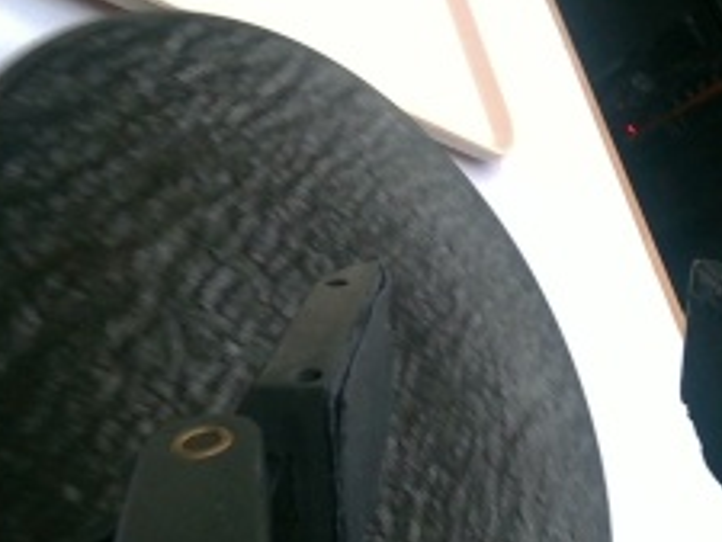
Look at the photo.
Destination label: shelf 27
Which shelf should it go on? It should go on shelf 27.
How much distance separates the camera from the surface at (688,514)? Use a full sentence. The distance from the camera to the surface at (688,514) comes out to 0.339 m.
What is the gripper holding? Nothing that I can see
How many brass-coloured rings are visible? One
Say how far the plate at (123,254) is from the surface at (454,84). Answer in a sentence. The plate at (123,254) and the surface at (454,84) are 0.227 m apart.
Could you estimate how much farther the surface at (235,261) is from the camera than the plate at (123,254)? Answer in a sentence. Seen from the camera, the surface at (235,261) lies further off than the plate at (123,254) by about 0.025 m.
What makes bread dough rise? Yeast
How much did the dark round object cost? I can't tell its price from the photo.
